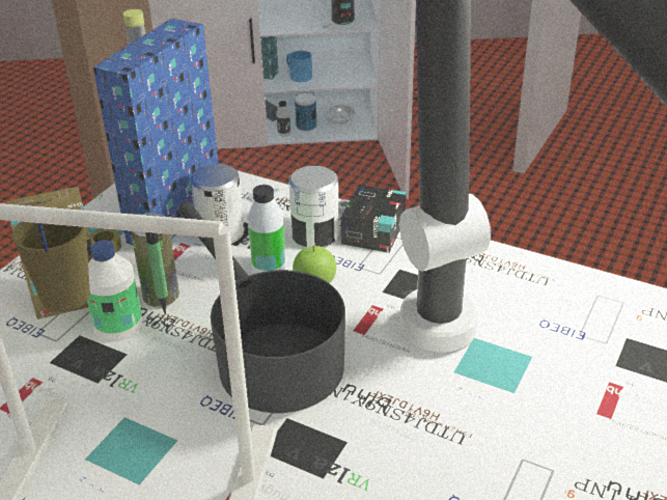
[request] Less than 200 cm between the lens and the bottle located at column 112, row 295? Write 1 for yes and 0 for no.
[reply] 1
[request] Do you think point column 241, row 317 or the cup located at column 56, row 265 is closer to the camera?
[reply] The cup located at column 56, row 265 is closer to the camera.
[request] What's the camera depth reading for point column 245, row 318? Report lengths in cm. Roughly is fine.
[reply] Depth: 122 cm.
